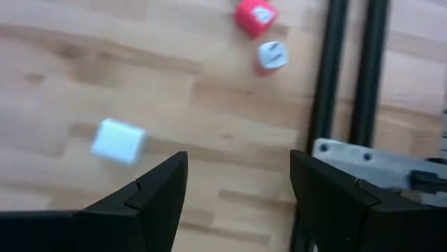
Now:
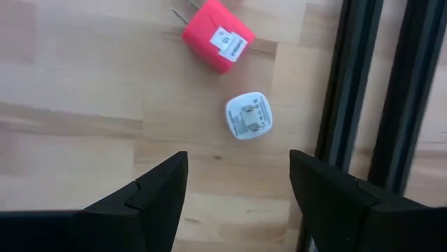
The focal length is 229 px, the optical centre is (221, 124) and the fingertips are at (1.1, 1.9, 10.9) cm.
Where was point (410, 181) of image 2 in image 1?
[378, 126]
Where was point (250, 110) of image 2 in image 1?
[274, 49]
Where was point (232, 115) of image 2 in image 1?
[263, 52]
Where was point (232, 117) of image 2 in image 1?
[263, 53]
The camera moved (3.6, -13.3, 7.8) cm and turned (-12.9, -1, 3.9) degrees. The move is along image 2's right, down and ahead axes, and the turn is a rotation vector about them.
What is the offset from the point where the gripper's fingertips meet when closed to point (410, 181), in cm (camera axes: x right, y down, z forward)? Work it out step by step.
Same point in image 1: (378, 126)
Lens distortion: small
Corrected for the turn = (378, 126) rotated by (12.9, 1, -3.9) degrees = (387, 62)
Parallax in y = 62 - 181 = -119 px
Pixels from centre = 62 - 124 = -62 px
Depth = (focal length * move down - pixels from centre * move ahead) / parallax = (229 * (-13.3) - (-62) * 7.8) / (-119) = (-3045.7 - (-483.6)) / (-119) = -2562.1 / (-119) = 21.5 cm
Right of the camera ~ 18.0 cm
Down from the camera ~ 5.5 cm
From the fingertips = (right, down, depth) - fingertips = (18.0, 5.5, 21.5) - (1.1, 1.9, 10.9) = (16.9, 3.6, 10.6) cm
Would the fingertips close on that exact spot? no
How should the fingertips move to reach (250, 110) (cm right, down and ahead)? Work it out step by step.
Same point in image 1: (274, 49)
Lens distortion: small
Corrected for the turn = (274, 49) rotated by (12.9, 1, -3.9) degrees = (277, -18)
Parallax in y = -18 - 110 = -128 px
Pixels from centre = -18 - 124 = -142 px
Depth = (focal length * move down - pixels from centre * move ahead) / parallax = (229 * (-13.3) - (-142) * 7.8) / (-128) = (-3045.7 - (-1107.6)) / (-128) = -1938.1 / (-128) = 15.1 cm
Right of the camera = (x - centre x) * depth / focal length = (250 - 221) * 15.1 / 229 = 1.9 cm
Down from the camera = (y - centre y) * depth / focal length = (110 - 124) * 15.1 / 229 = -0.9 cm
From the fingertips = (right, down, depth) - fingertips = (1.9, -0.9, 15.1) - (1.1, 1.9, 10.9) = (0.8, -2.8, 4.2) cm
Would the fingertips close on that exact spot? no
